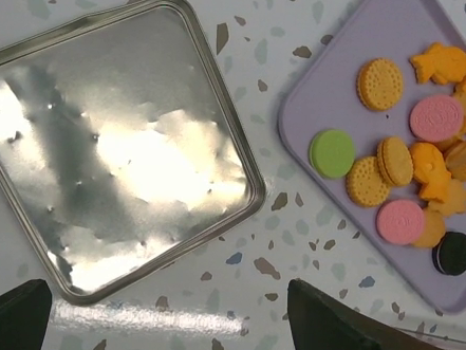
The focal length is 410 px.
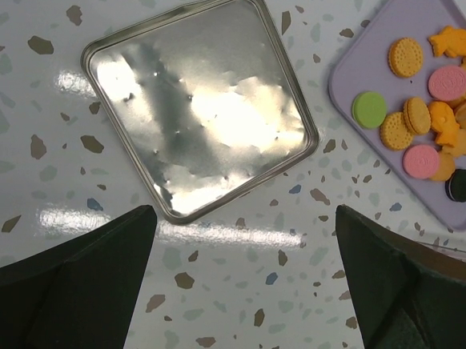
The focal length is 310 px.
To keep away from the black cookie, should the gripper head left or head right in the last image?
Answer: left
